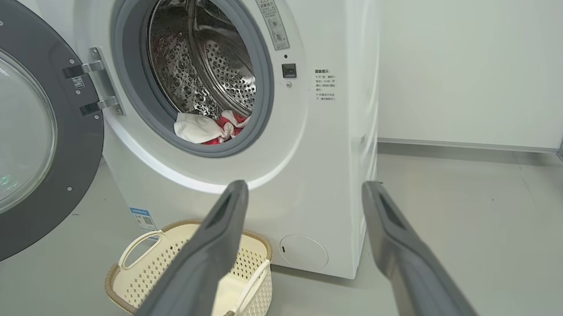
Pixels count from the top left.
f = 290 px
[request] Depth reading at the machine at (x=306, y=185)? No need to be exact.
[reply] ~20 inches.
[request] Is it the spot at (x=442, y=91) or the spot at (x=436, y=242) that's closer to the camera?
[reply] The spot at (x=436, y=242).
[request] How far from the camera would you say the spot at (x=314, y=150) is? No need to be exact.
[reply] ~19 inches.
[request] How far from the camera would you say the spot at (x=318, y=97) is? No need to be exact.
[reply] ~17 inches.
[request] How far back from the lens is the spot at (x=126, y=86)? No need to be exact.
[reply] ~23 inches.
